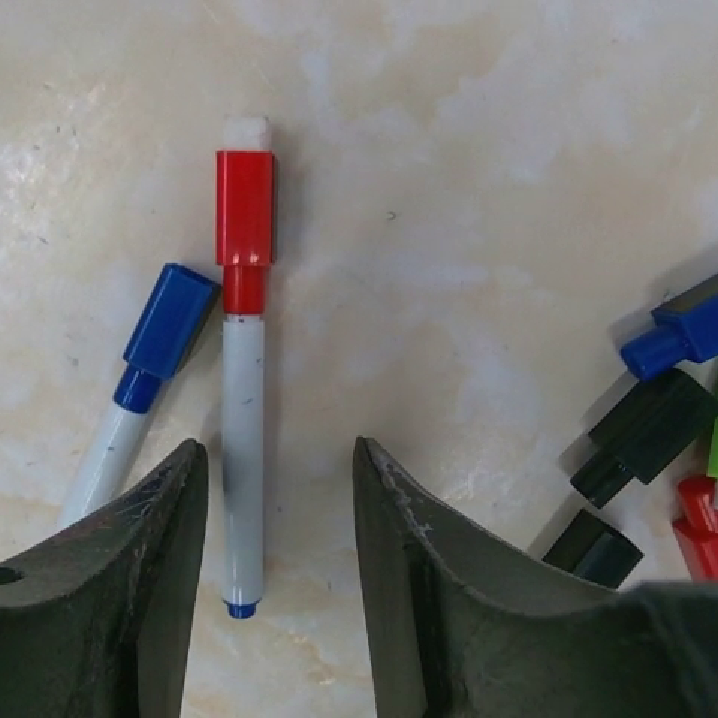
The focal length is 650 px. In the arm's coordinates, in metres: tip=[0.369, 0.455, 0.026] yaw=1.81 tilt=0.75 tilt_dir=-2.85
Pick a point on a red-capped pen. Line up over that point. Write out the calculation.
Red-capped pen: at (244, 434)
Where the gripper would land: (280, 448)
Error right in the image ~ -0.008 m
Error up in the image ~ 0.005 m
Image right, in the arm's axes = (cos(yaw), sin(yaw)) = (cos(1.81), sin(1.81)) = (-0.237, 0.972)
Image up, in the arm's axes = (-sin(yaw), cos(yaw)) = (-0.972, -0.237)
Move = error right * image right + error up * image up = -0.008 * (-0.237, 0.972) + 0.005 * (-0.972, -0.237) = (-0.003, -0.009) m
Target = tip + move = (0.369, 0.455) + (-0.003, -0.009) = (0.366, 0.446) m
Distance to move = sqrt((-0.003)**2 + (-0.009)**2) = 0.009 m
Lined up before the move (within 0.02 m)? 0.009 < 0.02, so yes
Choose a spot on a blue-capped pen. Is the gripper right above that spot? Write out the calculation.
Blue-capped pen: at (118, 434)
Where the gripper would land: (280, 448)
Error right in the image ~ -0.036 m
Error up in the image ~ 0.005 m
Image right, in the arm's axes = (cos(yaw), sin(yaw)) = (cos(1.81), sin(1.81)) = (-0.237, 0.972)
Image up, in the arm's axes = (-sin(yaw), cos(yaw)) = (-0.972, -0.237)
Move = error right * image right + error up * image up = -0.036 * (-0.237, 0.972) + 0.005 * (-0.972, -0.237) = (0.004, -0.036) m
Target = tip + move = (0.369, 0.455) + (0.004, -0.036) = (0.373, 0.419) m
Distance to move = sqrt(0.004**2 + (-0.036)**2) = 0.036 m
Lined up (within 0.02 m)? 0.036 >= 0.02, so no
